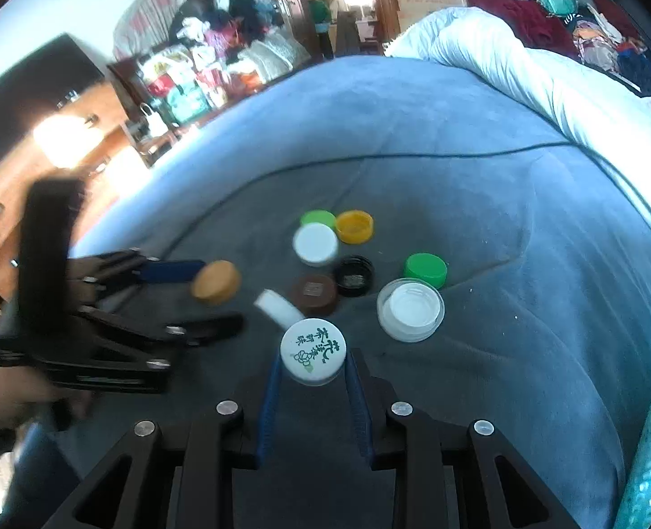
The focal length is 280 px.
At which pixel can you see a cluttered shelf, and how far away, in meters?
(189, 80), 1.004 meters

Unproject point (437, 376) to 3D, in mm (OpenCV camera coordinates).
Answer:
(65, 63, 140)

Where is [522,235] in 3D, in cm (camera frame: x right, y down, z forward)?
(17.5, -2.9, 19.9)

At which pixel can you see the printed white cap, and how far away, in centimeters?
(313, 352), 11.4 centimeters

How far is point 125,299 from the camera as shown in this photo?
0.22m

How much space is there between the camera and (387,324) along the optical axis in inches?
6.20

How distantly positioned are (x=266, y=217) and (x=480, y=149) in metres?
0.29

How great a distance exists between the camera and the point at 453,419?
0.12 metres

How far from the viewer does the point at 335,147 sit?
0.34 m

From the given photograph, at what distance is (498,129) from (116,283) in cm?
52.7

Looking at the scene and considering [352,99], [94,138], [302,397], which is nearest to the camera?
[302,397]

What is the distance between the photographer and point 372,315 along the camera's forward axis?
6.89 inches

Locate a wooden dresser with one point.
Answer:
(35, 171)

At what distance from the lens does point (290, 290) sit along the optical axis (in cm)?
19.7

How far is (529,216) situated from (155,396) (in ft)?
1.17

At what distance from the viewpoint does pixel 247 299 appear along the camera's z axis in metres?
0.20

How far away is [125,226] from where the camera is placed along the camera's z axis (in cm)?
33.4

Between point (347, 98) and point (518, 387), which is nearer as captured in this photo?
point (518, 387)

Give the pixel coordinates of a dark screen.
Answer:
(22, 90)

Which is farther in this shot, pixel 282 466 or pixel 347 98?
pixel 347 98

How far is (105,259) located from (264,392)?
18.2 cm
